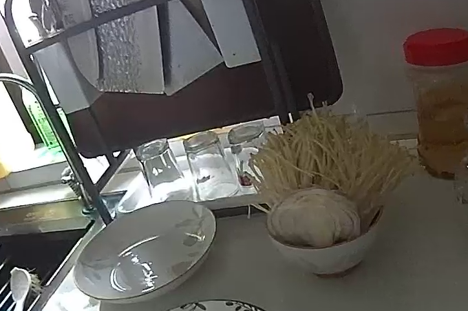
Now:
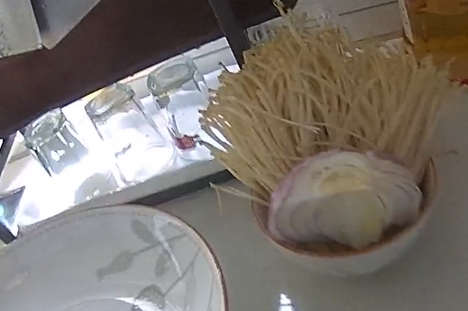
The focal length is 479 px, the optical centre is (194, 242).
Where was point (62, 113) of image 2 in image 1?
[167, 143]
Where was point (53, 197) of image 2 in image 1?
[146, 200]
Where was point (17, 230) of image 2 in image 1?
[114, 215]
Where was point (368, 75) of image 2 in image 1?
[358, 149]
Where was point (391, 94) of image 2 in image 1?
[365, 162]
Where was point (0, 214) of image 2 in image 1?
[106, 204]
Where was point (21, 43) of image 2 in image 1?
[151, 87]
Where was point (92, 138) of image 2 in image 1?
[184, 166]
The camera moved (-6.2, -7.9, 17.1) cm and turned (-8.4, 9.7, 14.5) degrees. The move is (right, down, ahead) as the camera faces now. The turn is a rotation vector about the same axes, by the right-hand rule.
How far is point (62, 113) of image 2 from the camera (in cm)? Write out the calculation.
Same point in image 1: (167, 143)
Lens distortion: too large to triangulate
Estimated depth ~ 44.9 cm
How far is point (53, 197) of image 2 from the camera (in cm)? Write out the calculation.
Same point in image 1: (146, 200)
Lens distortion: small
Without the rotation = (146, 200) rotated by (8.4, -9.7, -14.5) degrees = (42, 151)
Parallax in y = 151 - 197 = -46 px
Pixels from centre = 151 - 242 = -91 px
Depth = (focal length * move down - pixels from centre * move ahead) / parallax = (479 * (-7.9) - (-91) * 17.1) / (-46) = (-3784.1 - (-1556.1)) / (-46) = -2228 / (-46) = 48.4 cm
